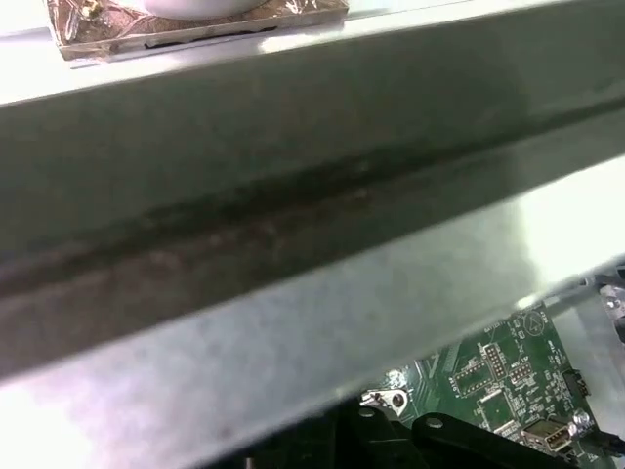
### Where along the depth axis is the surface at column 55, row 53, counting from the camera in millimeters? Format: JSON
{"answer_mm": 192}

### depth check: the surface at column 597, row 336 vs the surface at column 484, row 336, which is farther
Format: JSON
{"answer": "surface at column 597, row 336"}

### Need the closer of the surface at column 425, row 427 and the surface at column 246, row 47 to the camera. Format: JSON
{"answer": "surface at column 425, row 427"}

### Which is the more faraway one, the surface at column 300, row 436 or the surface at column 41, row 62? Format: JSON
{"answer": "surface at column 41, row 62"}

